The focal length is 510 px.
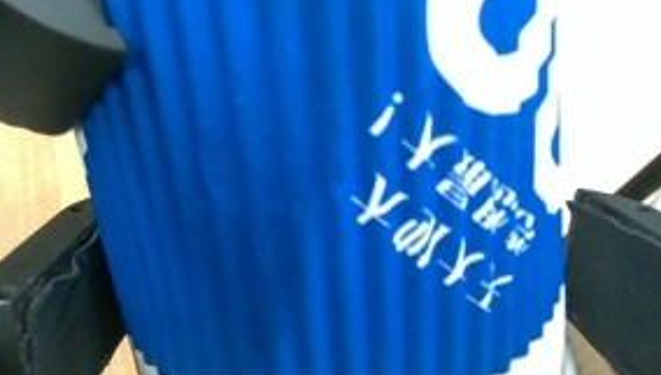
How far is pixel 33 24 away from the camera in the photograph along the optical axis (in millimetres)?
38

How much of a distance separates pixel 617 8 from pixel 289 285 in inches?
15.96

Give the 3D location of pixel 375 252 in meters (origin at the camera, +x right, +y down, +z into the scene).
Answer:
(0.005, 0.007, 0.054)

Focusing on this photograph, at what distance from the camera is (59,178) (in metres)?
0.200

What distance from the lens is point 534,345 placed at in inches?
2.75

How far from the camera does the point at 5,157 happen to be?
0.656 ft

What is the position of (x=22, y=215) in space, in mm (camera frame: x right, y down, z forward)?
(-118, 11, 187)

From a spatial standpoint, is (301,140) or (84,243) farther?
(84,243)

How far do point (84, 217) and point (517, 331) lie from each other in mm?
64

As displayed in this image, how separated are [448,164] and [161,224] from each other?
32mm

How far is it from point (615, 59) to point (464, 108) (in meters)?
0.335

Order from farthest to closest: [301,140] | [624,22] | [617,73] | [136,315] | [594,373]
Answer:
[624,22]
[617,73]
[594,373]
[136,315]
[301,140]

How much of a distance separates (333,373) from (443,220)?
23mm

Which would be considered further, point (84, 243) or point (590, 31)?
point (590, 31)

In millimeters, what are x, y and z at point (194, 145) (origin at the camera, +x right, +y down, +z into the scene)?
(-13, -4, 49)

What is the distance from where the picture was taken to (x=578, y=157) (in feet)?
0.889

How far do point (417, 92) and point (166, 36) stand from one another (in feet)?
0.078

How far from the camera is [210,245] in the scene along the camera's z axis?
5.4cm

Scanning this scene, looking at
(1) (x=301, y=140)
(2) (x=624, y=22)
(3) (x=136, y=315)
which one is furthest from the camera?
(2) (x=624, y=22)

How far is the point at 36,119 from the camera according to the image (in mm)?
50

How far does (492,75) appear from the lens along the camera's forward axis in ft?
0.171

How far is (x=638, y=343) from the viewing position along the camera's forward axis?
73mm

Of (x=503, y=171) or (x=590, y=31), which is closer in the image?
(x=503, y=171)
